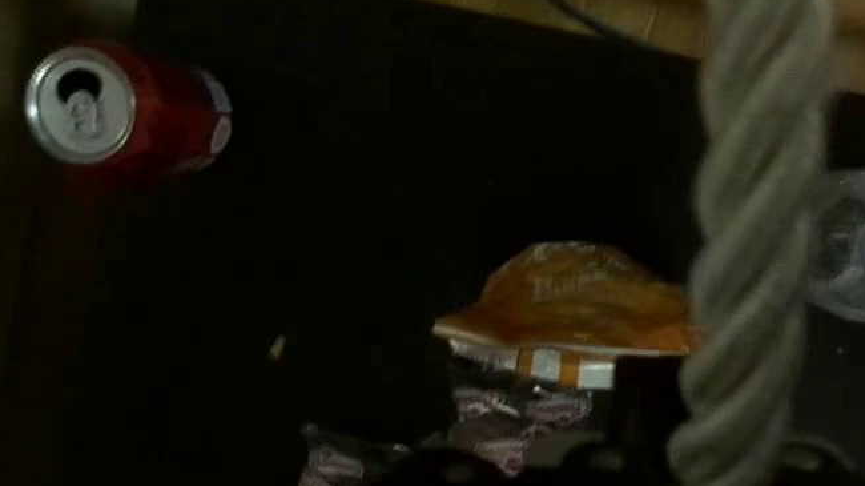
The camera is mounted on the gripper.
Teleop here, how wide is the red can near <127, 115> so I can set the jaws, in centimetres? around 5.7 cm
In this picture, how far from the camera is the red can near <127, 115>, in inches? around 18.1 in
